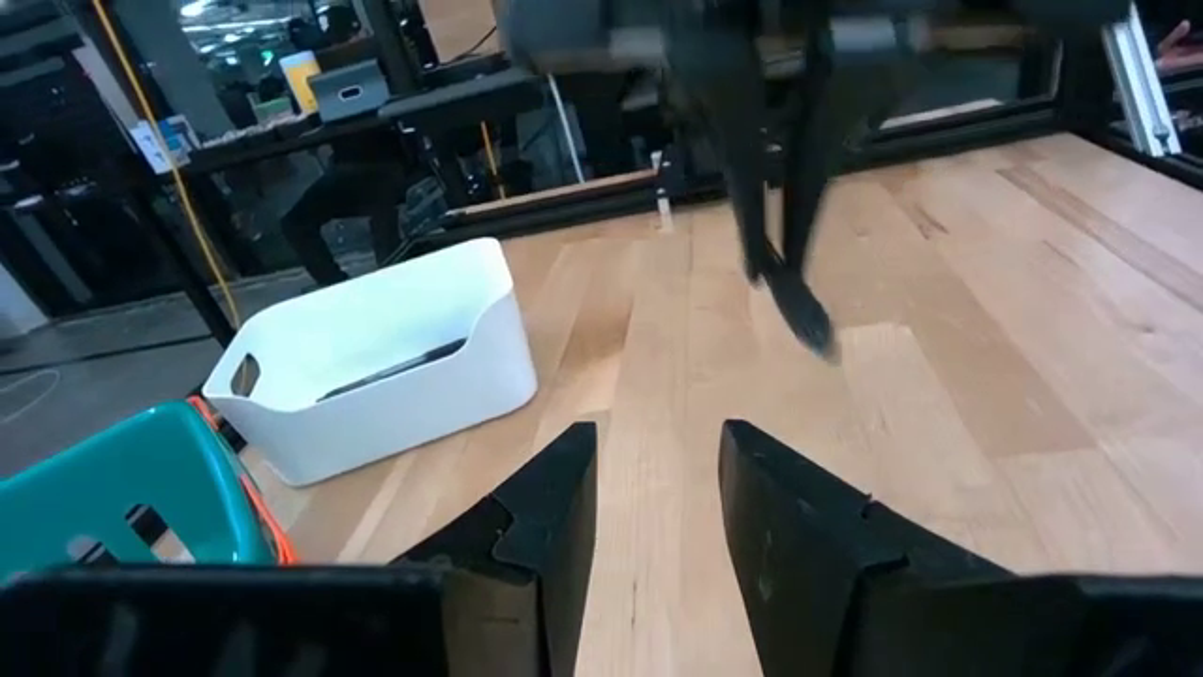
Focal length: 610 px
Question: Any idea how wide the white bin at pixel [348, 330] is in cm? Just the number.
Answer: 18.2

